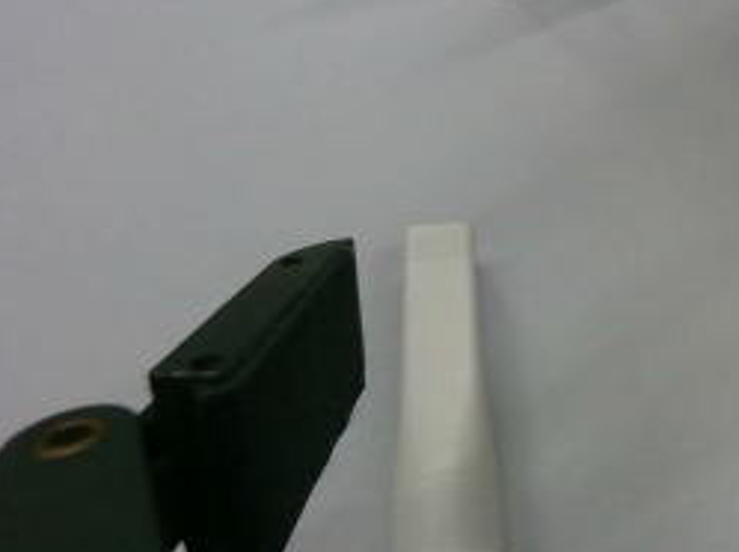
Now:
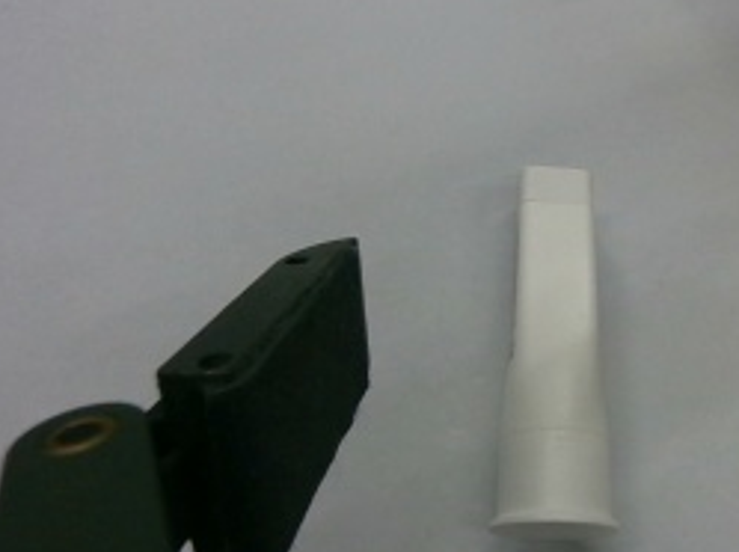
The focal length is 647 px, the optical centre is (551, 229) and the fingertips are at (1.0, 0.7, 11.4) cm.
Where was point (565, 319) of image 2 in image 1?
[446, 369]
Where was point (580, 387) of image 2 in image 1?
[461, 432]
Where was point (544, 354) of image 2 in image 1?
[425, 405]
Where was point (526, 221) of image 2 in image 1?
[408, 280]
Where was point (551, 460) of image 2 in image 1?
[433, 505]
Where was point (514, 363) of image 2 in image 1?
[402, 415]
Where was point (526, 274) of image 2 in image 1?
[408, 330]
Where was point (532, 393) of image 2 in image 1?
[415, 442]
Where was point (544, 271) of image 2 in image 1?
[424, 326]
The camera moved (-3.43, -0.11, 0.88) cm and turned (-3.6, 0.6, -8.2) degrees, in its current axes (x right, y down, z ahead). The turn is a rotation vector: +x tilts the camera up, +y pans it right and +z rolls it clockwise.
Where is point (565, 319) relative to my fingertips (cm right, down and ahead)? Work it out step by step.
Same point in image 1: (446, 369)
Lens distortion: small
Without the rotation = (446, 369) rotated by (3.6, -0.6, 8.2) degrees = (424, 311)
Shift in x = 424 − 565 = -141 px
Pixels from centre = 424 − 551 = -127 px
Depth = (focal length × move right − pixels from centre × move ahead) / shift = (647 × (-3.43) − (-127) × 0.88) / (-141) = (-2219.21 − (-111.76)) / (-141) = -2107.45 / (-141) = 14.9 cm
Right of the camera = (x − centre x) × depth / focal length = (565 − 551) × 14.9 / 647 = 0.3 cm
Down from the camera = (y − centre y) × depth / focal length = (319 − 229) × 14.9 / 647 = 2.1 cm
Offset = (right, down, depth) − fingertips = (0.3, 2.1, 14.9) − (1.0, 0.7, 11.4) = (-0.7, 1.4, 3.5) cm
Between the fingers? no
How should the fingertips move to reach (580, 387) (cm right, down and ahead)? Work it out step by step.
Same point in image 1: (461, 432)
Lens distortion: small
Without the rotation = (461, 432) rotated by (3.6, -0.6, 8.2) degrees = (431, 374)
Shift in x = 431 − 580 = -149 px
Pixels from centre = 431 − 551 = -120 px
Depth = (focal length × move right − pixels from centre × move ahead) / shift = (647 × (-3.43) − (-120) × 0.88) / (-149) = (-2219.21 − (-105.6)) / (-149) = -2113.61 / (-149) = 14.2 cm
Right of the camera = (x − centre x) × depth / focal length = (580 − 551) × 14.2 / 647 = 0.6 cm
Down from the camera = (y − centre y) × depth / focal length = (387 − 229) × 14.2 / 647 = 3.5 cm
Offset = (right, down, depth) − fingertips = (0.6, 3.5, 14.2) − (1.0, 0.7, 11.4) = (-0.4, 2.8, 2.8) cm
Between the fingers? no
